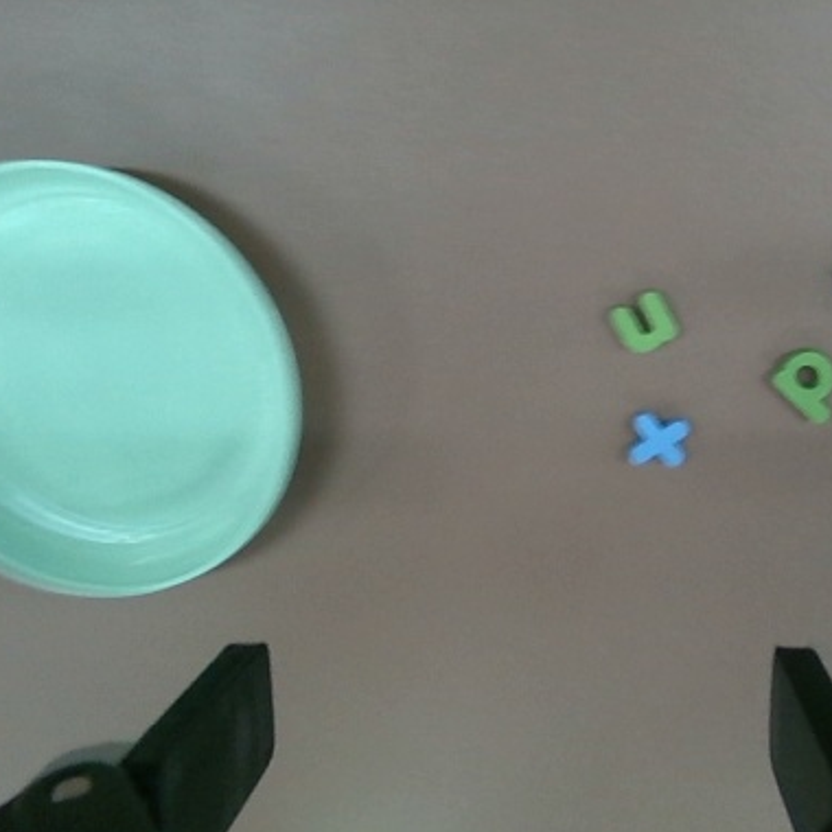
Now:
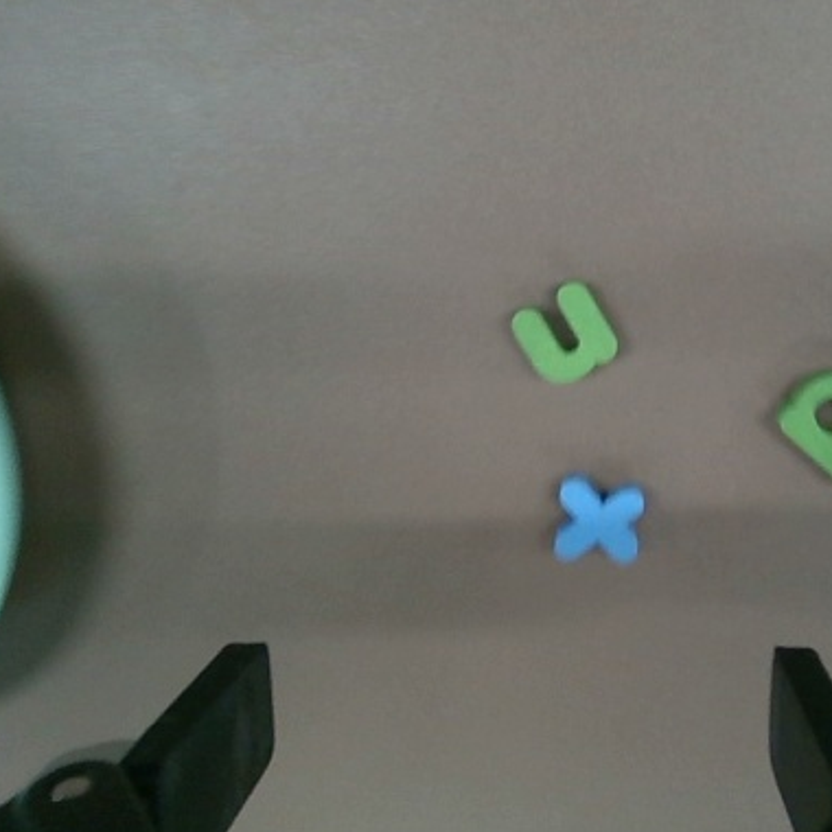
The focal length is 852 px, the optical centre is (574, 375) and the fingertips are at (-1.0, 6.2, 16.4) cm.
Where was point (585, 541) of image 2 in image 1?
[649, 454]
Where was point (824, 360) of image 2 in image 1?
[802, 342]
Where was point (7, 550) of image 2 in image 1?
[288, 454]
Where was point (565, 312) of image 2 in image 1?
[644, 309]
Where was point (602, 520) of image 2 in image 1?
[661, 440]
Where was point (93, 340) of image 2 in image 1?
[337, 315]
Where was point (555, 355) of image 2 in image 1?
[636, 335]
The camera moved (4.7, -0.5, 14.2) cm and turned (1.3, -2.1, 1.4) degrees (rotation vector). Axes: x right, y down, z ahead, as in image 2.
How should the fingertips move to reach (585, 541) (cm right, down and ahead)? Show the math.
In image 1: (649, 454)
Lens distortion: small
With the camera's turn undone = (649, 454) rotated by (-1.3, 2.1, -1.4) degrees = (683, 472)
Parallax in x = 683 - 585 = 98 px
Pixels from centre = 683 - 574 = 109 px
Depth = (focal length * move right - pixels from centre * move ahead) / parallax = (852 * 4.7 - 109 * 14.2) / 98 = (4004.4 - 1547.8) / 98 = 2456.6 / 98 = 25.1 cm
Right of the camera = (x - centre x) * depth / focal length = (585 - 574) * 25.1 / 852 = 0.3 cm
Down from the camera = (y - centre y) * depth / focal length = (541 - 375) * 25.1 / 852 = 4.9 cm
Offset = (right, down, depth) - fingertips = (0.3, 4.9, 25.1) - (-1.0, 6.2, 16.4) = (1.3, -1.3, 8.7) cm
Between the fingers? no
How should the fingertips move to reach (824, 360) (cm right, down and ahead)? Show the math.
In image 1: (802, 342)
Lens distortion: small, but the shift is too small to rely on once the turn is undone
Depth by eye: about 23.9 cm
Right of the camera = (x - centre x) * depth / focal length = (824 - 574) * 23.9 / 852 = 7.0 cm
Down from the camera = (y - centre y) * depth / focal length = (360 - 375) * 23.9 / 852 = -0.4 cm
Offset = (right, down, depth) - fingertips = (7.0, -0.4, 23.9) - (-1.0, 6.2, 16.4) = (8.0, -6.6, 7.5) cm
Between the fingers? no
